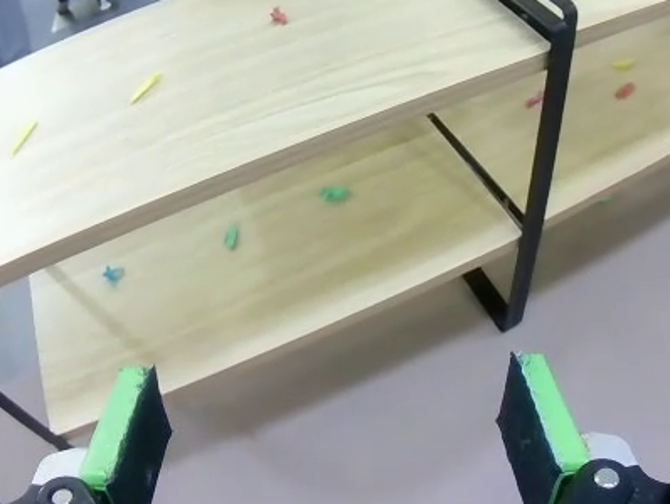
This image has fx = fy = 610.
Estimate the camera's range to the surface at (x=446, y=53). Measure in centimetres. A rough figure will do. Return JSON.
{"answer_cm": 33}
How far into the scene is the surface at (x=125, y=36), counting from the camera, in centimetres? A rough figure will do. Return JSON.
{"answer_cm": 39}
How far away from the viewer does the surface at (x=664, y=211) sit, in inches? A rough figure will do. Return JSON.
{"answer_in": 26}
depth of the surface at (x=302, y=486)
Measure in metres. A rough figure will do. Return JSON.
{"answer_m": 0.53}
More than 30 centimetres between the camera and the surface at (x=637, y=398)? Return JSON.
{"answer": true}
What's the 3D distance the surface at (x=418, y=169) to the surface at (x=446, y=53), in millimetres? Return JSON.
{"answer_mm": 198}
